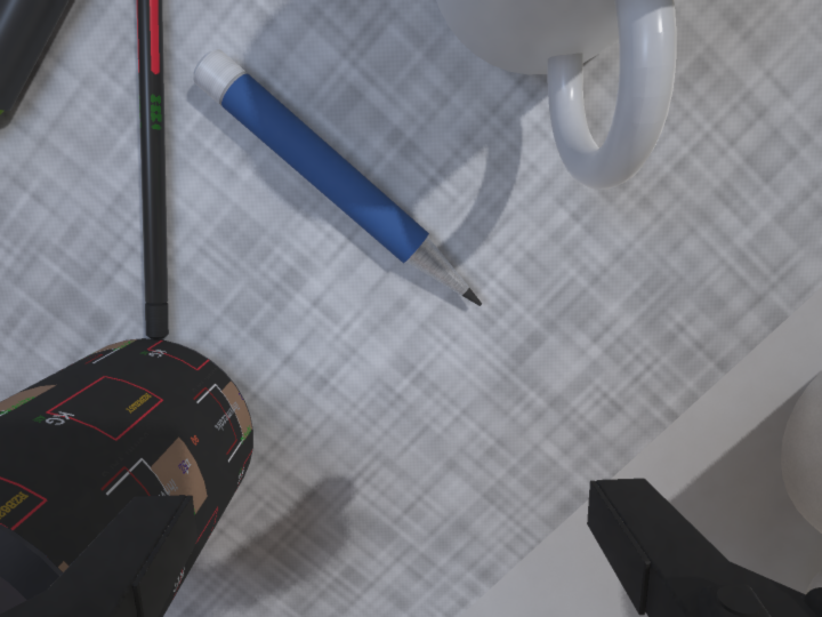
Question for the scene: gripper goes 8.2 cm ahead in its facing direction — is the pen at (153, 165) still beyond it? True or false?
true

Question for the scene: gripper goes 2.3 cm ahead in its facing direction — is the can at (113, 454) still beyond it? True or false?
true

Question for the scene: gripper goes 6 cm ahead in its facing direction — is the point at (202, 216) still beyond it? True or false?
true

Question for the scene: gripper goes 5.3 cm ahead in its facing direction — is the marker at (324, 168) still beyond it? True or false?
true

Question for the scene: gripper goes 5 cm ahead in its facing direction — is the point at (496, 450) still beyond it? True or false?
true

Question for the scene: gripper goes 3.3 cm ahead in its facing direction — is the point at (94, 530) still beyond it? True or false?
false

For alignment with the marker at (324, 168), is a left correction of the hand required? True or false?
true

